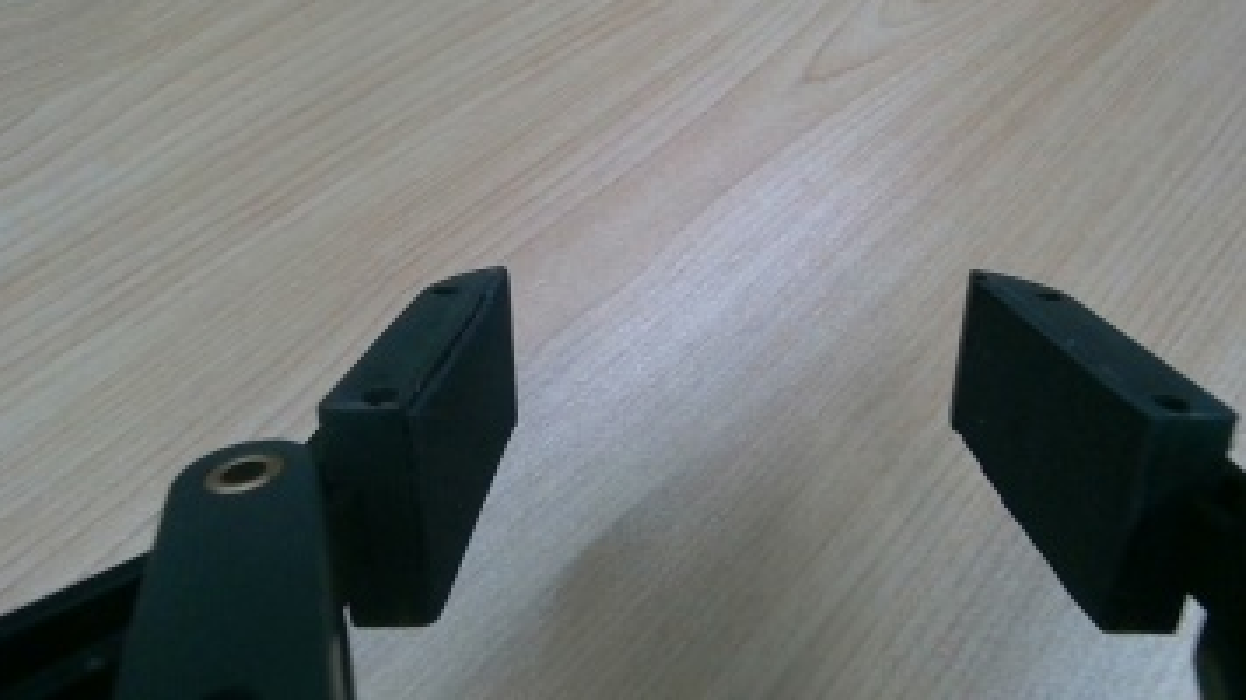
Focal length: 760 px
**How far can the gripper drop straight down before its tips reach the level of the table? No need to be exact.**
1 inch

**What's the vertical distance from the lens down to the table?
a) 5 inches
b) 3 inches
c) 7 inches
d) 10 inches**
a) 5 inches

